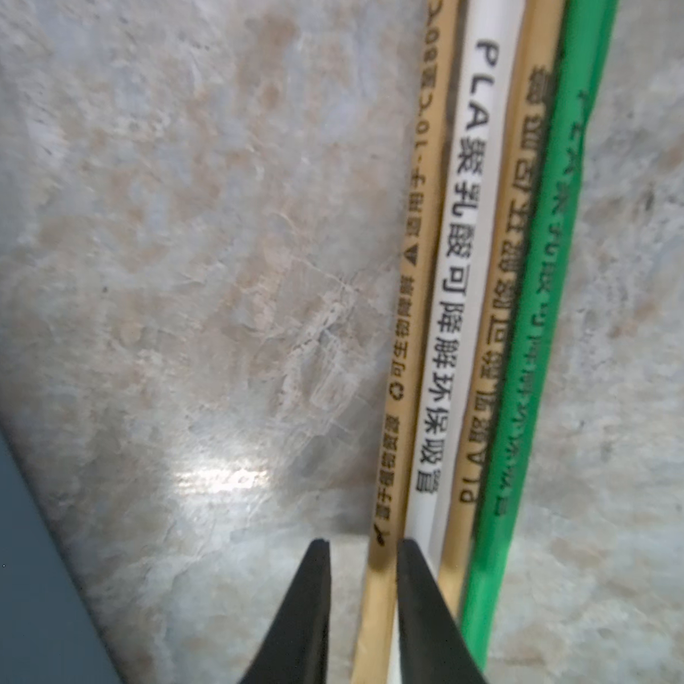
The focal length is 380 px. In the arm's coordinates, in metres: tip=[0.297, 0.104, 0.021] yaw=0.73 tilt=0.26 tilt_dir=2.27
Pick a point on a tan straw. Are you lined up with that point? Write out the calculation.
Tan straw: pixel (409, 296)
Going straight down, the gripper lands at: (381, 551)
Gap right in the image ≈ 0.005 m
Gap up in the image ≈ 0.061 m
Image right, in the arm's axes = (cos(yaw), sin(yaw)) = (cos(0.73), sin(0.73)) = (0.745, 0.667)
Image up, in the arm's axes = (-sin(yaw), cos(yaw)) = (-0.667, 0.745)
Move = gap right · image right + gap up · image up = 0.005 · (0.745, 0.667) + 0.061 · (-0.667, 0.745) = (-0.037, 0.049) m
Goal = tip + move = (0.297, 0.104) + (-0.037, 0.049) = (0.260, 0.153) m
Distance to move = √((-0.037)² + 0.049²) = 0.061 m
Lined up (within 0.02 m)? 0.061 ≥ 0.02, so no
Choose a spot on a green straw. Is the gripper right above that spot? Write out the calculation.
Green straw: pixel (554, 296)
Going straight down, the gripper lands at: (381, 551)
Gap right in the image ≈ 0.038 m
Gap up in the image ≈ 0.061 m
Image right, in the arm's axes = (cos(yaw), sin(yaw)) = (cos(0.73), sin(0.73)) = (0.745, 0.667)
Image up, in the arm's axes = (-sin(yaw), cos(yaw)) = (-0.667, 0.745)
Move = gap right · image right + gap up · image up = 0.038 · (0.745, 0.667) + 0.061 · (-0.667, 0.745) = (-0.012, 0.071) m
Goal = tip + move = (0.297, 0.104) + (-0.012, 0.071) = (0.285, 0.175) m
Distance to move = √((-0.012)² + 0.071²) = 0.072 m
Lined up (within 0.02 m)? 0.072 ≥ 0.02, so no
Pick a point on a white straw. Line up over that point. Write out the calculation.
White straw: pixel (463, 267)
Going straight down, the gripper lands at: (381, 551)
Gap right in the image ≈ 0.017 m
Gap up in the image ≈ 0.067 m
Image right, in the arm's axes = (cos(yaw), sin(yaw)) = (cos(0.73), sin(0.73)) = (0.745, 0.667)
Image up, in the arm's axes = (-sin(yaw), cos(yaw)) = (-0.667, 0.745)
Move = gap right · image right + gap up · image up = 0.017 · (0.745, 0.667) + 0.067 · (-0.667, 0.745) = (-0.032, 0.061) m
Goal = tip + move = (0.297, 0.104) + (-0.032, 0.061) = (0.265, 0.165) m
Distance to move = √((-0.032)² + 0.061²) = 0.069 m
Lined up before the move (within 0.02 m)? 0.069 ≥ 0.02, so no
